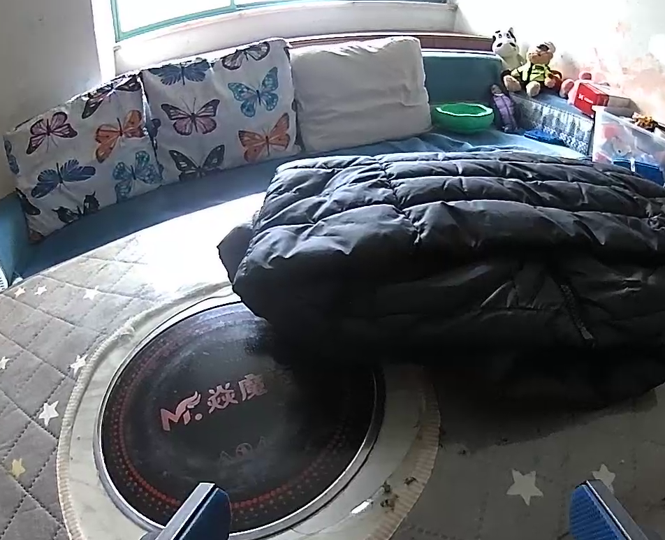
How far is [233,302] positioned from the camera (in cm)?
42.4

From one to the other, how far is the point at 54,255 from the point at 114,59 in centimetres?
133.3

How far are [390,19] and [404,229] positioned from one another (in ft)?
8.989

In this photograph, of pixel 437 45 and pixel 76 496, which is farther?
pixel 437 45

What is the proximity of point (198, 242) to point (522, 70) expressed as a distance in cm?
213.8

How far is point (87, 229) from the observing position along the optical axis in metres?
1.538

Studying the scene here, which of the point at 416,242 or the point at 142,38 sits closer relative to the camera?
the point at 416,242

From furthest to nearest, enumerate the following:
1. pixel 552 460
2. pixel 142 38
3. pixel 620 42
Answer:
pixel 142 38 → pixel 620 42 → pixel 552 460

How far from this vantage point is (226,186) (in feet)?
5.298

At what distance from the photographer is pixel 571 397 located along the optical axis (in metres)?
0.259

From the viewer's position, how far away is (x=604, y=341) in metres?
0.255

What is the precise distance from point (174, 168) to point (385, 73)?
39.46 inches

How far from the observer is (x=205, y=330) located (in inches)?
15.37

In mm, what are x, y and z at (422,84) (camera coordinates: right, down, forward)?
(394, -916, 1892)

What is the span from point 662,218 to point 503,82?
6.769ft

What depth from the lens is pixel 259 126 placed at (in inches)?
67.94

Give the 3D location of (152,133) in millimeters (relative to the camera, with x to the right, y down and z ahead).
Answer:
(-770, -607, 1638)

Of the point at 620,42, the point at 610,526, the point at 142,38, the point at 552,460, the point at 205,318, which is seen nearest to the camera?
the point at 610,526

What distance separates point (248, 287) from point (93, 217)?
1.681 metres

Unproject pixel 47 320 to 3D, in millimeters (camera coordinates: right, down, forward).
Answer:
(-356, 40, 440)

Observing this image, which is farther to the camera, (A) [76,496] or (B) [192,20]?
(B) [192,20]

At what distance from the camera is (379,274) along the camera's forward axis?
27.6 cm

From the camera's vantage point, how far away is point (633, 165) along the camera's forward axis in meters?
1.223
